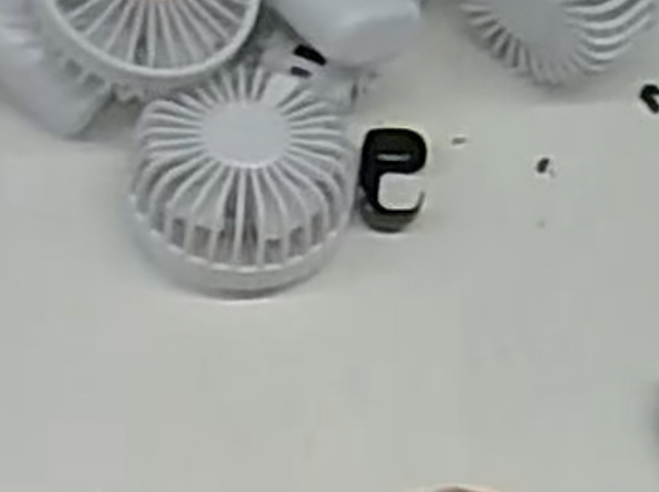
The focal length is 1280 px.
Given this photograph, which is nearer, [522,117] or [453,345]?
[453,345]

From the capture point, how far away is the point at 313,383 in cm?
48.9

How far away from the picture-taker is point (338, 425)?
1.579ft

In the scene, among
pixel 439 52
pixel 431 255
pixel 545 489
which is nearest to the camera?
pixel 545 489

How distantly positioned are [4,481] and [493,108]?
0.867 feet

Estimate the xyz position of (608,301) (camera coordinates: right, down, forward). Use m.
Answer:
(0.112, 0.022, 0.517)

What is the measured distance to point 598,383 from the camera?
1.616ft

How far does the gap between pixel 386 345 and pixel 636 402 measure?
0.097m

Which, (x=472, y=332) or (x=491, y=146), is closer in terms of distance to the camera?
(x=472, y=332)

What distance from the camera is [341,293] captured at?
50.8cm

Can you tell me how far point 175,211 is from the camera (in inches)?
18.68

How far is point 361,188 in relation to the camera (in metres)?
0.522

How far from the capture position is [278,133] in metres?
0.490

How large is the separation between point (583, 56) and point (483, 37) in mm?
58

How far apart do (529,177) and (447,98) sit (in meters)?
0.053

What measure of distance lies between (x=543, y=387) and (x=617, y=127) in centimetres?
14.0

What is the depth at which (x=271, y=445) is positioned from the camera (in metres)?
0.475

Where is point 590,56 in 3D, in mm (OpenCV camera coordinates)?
(106, -77, 530)

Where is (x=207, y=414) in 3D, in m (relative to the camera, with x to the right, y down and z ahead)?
(-0.046, 0.063, 0.479)

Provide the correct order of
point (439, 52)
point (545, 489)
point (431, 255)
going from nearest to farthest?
point (545, 489)
point (431, 255)
point (439, 52)

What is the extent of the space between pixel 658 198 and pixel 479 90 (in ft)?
0.299

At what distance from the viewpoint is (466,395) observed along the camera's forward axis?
0.487 meters
